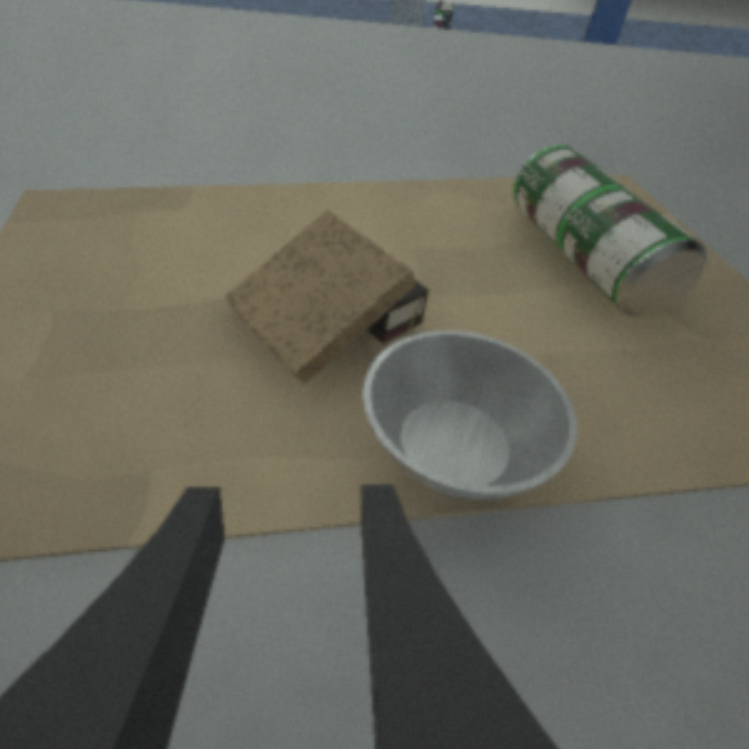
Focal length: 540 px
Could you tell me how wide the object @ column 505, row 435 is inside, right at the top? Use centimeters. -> 8.2
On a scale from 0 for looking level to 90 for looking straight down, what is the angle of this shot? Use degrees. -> 46
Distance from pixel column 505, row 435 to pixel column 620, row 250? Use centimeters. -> 13.9
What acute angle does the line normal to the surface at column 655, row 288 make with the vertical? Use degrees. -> 90
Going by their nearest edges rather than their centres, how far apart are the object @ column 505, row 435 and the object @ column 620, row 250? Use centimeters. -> 10.0
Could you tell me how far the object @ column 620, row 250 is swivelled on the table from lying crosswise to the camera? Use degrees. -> 73
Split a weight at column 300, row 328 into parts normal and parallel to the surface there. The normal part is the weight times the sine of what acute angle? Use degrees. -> 65
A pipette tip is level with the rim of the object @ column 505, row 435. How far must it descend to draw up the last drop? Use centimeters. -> 2.8
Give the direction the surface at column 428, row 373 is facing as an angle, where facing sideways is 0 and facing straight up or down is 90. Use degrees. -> 34
